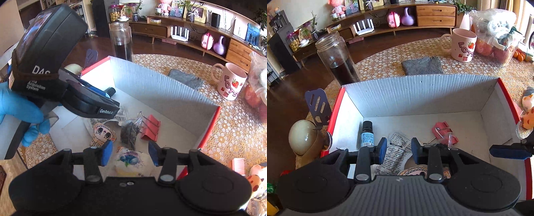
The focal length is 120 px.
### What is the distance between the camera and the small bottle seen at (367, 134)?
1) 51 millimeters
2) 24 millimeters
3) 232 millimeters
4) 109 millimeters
3

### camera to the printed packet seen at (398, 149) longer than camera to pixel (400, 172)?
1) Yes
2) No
1

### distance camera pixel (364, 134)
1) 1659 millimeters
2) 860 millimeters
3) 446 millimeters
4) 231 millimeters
4

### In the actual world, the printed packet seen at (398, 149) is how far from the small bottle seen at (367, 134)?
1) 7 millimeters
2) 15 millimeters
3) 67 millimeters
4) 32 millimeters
3

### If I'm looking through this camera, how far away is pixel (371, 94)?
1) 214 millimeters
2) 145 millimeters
1

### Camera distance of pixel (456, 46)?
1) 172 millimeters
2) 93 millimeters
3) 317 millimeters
3

